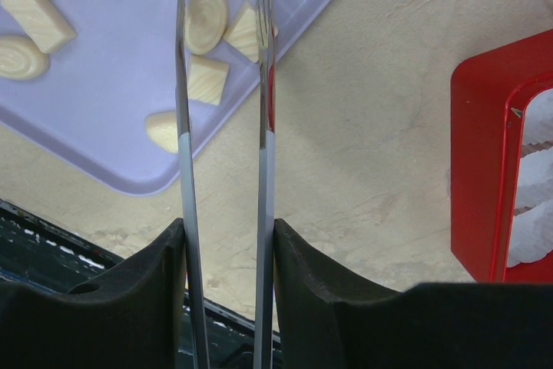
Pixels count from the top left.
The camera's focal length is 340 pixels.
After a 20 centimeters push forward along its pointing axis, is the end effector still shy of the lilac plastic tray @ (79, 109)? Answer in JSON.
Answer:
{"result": false}
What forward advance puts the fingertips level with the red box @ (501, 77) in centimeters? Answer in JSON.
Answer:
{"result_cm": 9.2}
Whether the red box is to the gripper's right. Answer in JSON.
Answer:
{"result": true}
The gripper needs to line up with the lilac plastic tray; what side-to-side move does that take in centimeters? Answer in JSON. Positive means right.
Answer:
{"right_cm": -10.7}
